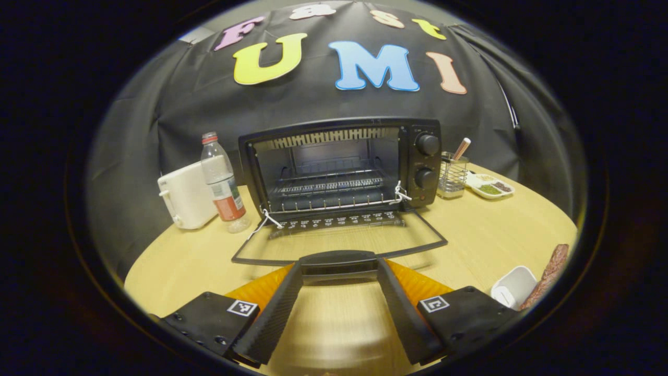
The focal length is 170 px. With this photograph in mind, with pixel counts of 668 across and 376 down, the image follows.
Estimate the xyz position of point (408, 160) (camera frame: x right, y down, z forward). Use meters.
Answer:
(0.120, -0.056, 0.245)

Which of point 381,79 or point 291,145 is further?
point 381,79

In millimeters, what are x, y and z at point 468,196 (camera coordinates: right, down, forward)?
(320, 12, 303)

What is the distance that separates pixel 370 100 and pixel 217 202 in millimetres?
589

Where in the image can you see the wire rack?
(329,196)

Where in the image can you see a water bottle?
(222, 183)

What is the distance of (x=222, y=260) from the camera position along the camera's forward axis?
0.719ft

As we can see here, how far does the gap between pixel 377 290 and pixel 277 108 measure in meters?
0.640

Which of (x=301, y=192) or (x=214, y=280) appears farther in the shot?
(x=301, y=192)

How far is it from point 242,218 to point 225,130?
0.455 metres

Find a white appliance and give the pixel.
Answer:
(185, 200)

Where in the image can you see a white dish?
(513, 287)

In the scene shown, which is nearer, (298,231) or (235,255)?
(235,255)

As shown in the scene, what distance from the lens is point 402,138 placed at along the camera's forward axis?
23.5 centimetres

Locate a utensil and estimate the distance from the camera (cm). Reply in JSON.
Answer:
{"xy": [451, 175], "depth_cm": 31.0}

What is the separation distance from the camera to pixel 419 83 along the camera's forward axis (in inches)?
18.78

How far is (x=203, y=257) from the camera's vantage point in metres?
0.221

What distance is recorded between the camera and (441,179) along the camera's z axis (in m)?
0.316

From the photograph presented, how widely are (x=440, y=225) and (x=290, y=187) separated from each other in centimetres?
32.9

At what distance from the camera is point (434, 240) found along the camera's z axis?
0.208 metres

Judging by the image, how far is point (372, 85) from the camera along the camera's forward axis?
0.488 meters

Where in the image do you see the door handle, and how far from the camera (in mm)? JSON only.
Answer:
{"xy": [339, 258], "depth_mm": 156}

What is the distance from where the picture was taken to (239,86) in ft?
1.478
